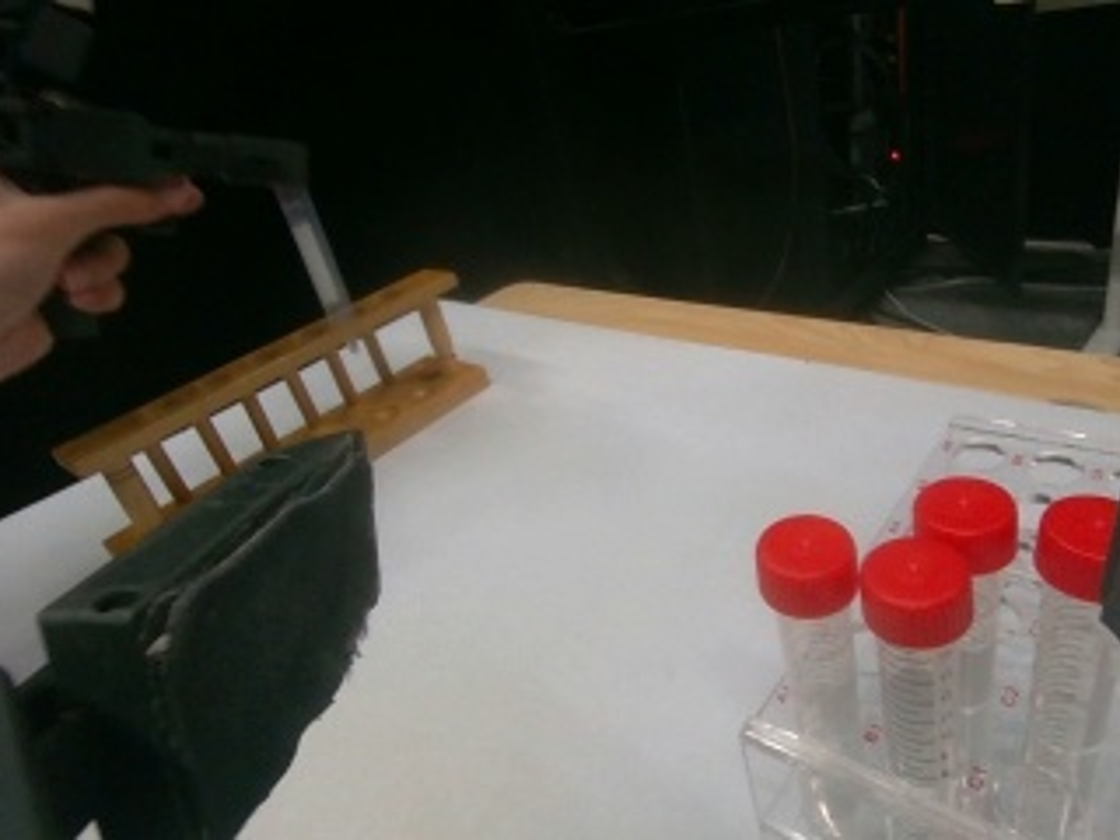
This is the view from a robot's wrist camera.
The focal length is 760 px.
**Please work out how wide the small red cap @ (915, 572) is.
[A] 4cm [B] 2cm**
B

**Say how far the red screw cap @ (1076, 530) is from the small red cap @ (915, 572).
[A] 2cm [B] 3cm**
B

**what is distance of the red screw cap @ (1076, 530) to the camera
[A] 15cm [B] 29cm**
A

